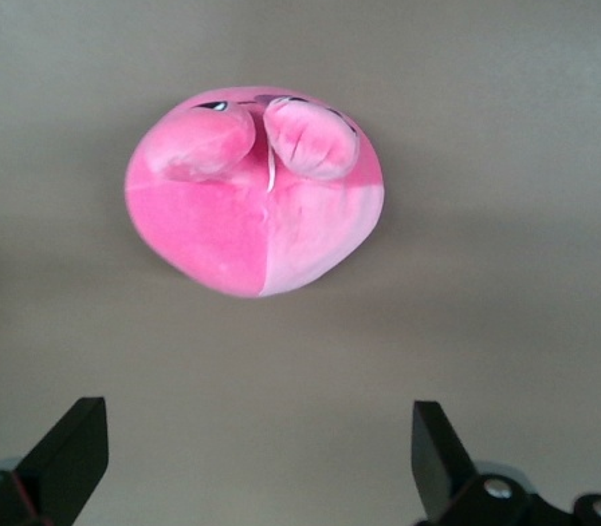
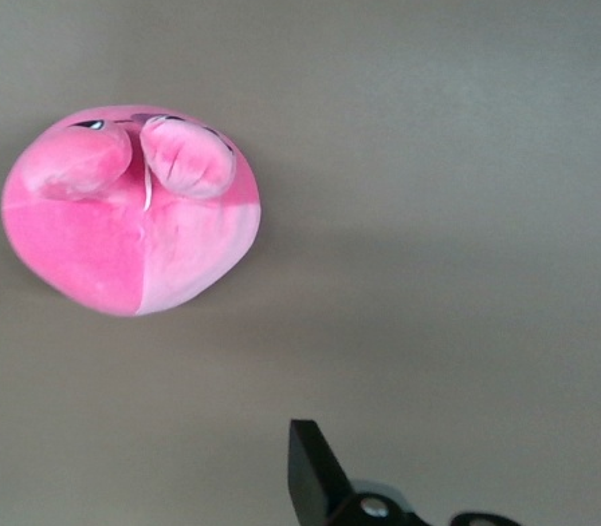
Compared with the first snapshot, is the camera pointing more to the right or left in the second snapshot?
right

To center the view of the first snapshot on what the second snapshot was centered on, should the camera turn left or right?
right

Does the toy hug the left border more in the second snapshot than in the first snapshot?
yes

